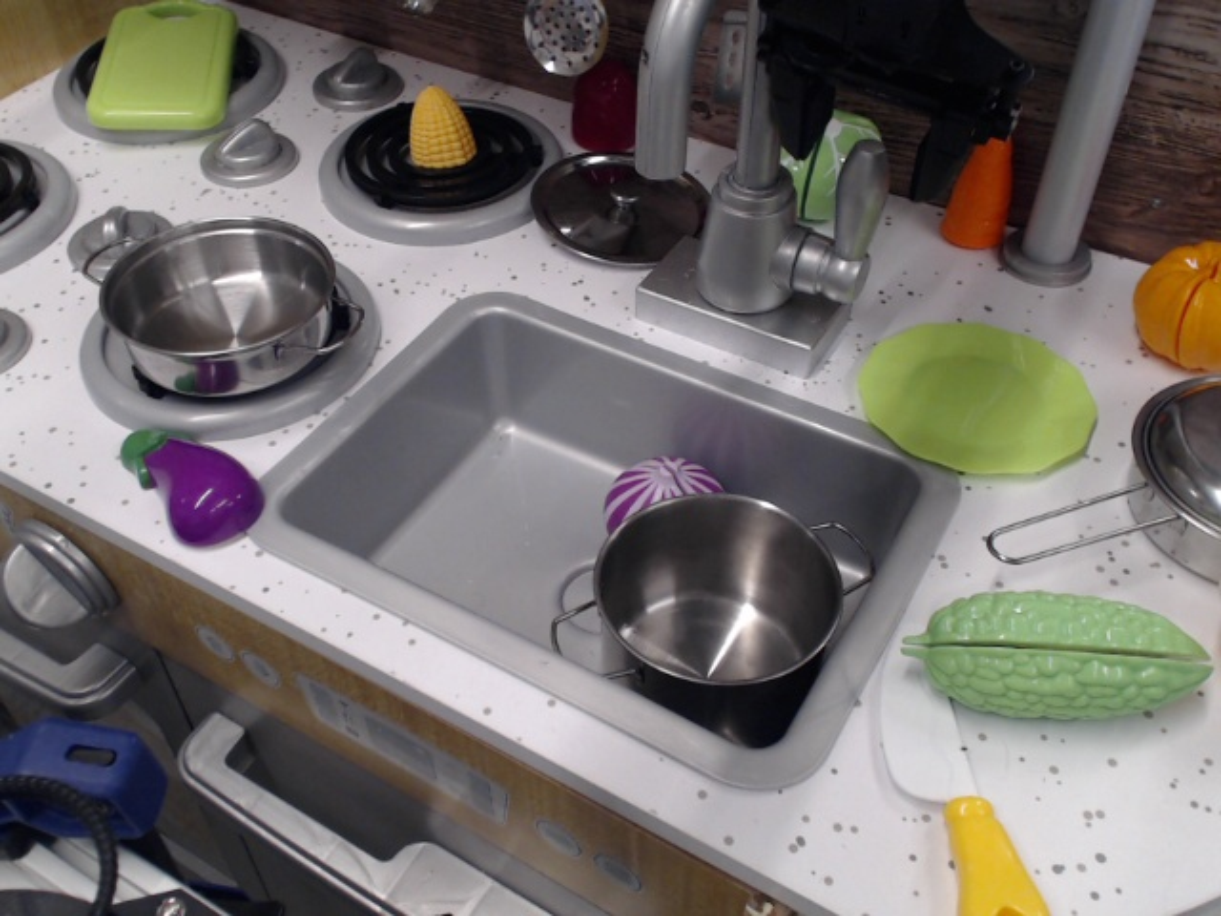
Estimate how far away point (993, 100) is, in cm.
42.1
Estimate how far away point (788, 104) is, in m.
0.45
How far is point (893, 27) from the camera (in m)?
0.40
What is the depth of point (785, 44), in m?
0.44
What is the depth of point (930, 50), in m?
0.41
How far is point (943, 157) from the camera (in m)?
0.43
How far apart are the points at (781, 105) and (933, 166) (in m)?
0.06
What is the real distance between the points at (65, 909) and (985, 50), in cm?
38.3
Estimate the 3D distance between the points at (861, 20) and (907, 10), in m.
0.02
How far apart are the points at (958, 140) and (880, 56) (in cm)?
4.2
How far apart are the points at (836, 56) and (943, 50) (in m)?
0.04
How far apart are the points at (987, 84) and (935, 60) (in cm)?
2.0
